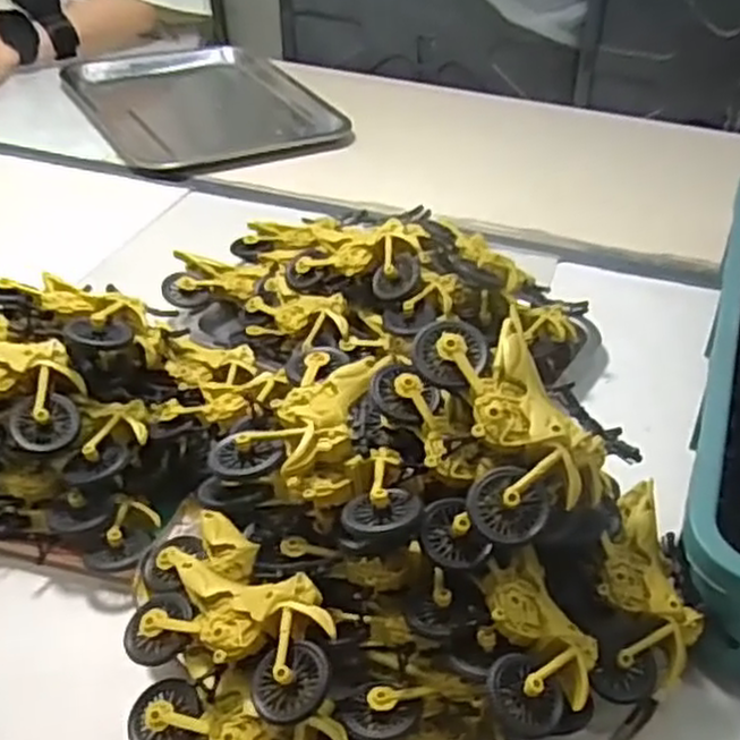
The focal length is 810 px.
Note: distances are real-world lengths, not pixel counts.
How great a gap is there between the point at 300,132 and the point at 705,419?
28.72 inches

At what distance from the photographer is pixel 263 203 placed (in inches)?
35.72

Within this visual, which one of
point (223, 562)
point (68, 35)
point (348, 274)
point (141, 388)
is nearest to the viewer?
point (223, 562)

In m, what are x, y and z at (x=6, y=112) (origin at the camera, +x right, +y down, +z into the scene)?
(-0.448, -0.313, 1.121)

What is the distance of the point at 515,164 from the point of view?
103.1 cm

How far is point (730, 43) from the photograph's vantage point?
107.2 cm

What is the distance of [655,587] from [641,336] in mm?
338

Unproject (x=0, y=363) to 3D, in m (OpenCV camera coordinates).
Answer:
(-0.212, -0.001, 0.500)

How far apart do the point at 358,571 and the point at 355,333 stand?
0.868ft

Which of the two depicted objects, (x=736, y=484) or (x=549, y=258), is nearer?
(x=736, y=484)

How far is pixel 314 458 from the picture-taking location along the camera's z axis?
40.2cm

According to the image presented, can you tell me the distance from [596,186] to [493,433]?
0.708m

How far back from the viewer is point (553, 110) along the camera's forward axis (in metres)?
1.169

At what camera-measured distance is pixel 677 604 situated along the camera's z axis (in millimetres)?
390

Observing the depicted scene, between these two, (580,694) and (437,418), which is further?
(437,418)

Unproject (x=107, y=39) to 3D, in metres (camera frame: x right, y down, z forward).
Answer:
(-0.359, -0.453, 1.250)

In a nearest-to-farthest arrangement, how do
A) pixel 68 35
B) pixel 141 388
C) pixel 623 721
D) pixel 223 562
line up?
pixel 623 721 → pixel 223 562 → pixel 141 388 → pixel 68 35

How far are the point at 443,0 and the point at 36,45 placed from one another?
54.0cm

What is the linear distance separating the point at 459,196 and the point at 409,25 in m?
0.374

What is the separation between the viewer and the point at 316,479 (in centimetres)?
40.4

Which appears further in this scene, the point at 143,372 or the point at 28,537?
the point at 143,372

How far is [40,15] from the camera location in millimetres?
1169

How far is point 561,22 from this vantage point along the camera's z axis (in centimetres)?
112.8
